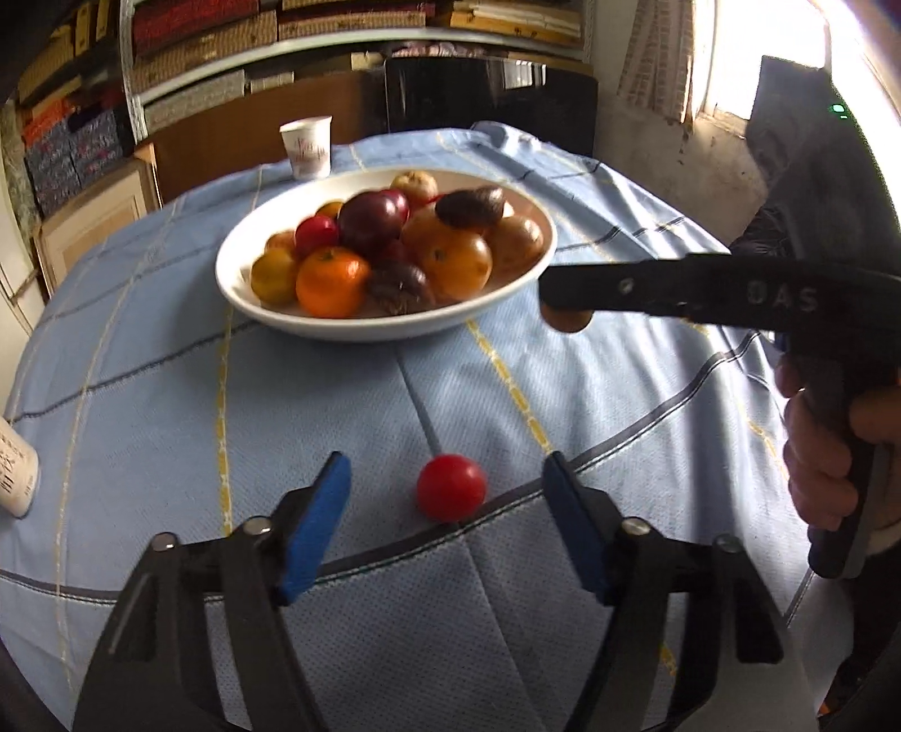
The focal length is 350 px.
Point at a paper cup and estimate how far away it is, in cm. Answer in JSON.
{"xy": [308, 138], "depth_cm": 35.0}
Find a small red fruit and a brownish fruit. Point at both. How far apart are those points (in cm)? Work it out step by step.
Small red fruit: pixel (451, 483), depth ~ 12.5 cm
Brownish fruit: pixel (517, 240), depth ~ 19.7 cm
Difference in the image plane ~ 12.9 cm
Depth difference = 19.7 - 12.5 = 7.2 cm
Total distance = sqrt(difference in the image plane**2 + depth difference**2) = sqrt(12.9**2 + 7.2**2) = 14.8 cm
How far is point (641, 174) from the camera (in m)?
1.195
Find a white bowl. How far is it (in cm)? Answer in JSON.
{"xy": [280, 214], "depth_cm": 26.6}
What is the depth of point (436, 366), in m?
0.189
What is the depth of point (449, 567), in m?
0.122
